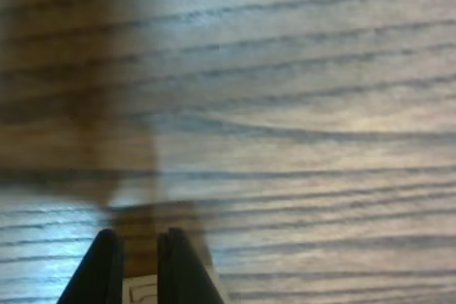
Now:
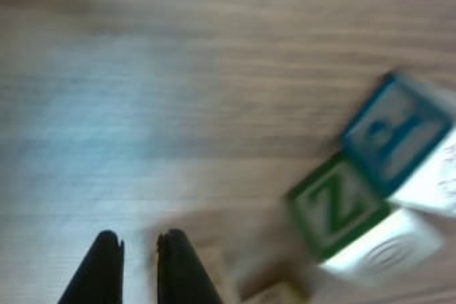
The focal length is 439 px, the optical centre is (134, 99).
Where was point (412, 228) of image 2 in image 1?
out of view
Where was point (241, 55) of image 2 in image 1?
out of view
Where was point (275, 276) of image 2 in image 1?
out of view
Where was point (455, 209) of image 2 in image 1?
out of view
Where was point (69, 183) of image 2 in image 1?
out of view
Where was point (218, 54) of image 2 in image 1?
out of view
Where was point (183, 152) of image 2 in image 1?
out of view
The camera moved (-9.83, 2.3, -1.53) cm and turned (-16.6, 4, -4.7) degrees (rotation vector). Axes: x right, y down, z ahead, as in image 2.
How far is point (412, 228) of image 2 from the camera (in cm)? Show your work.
In image 1: out of view, so can't triangulate
Estimated depth ≈ 13.3 cm
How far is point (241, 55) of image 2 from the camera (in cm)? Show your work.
In image 1: out of view, so can't triangulate
Estimated depth ≈ 12.8 cm
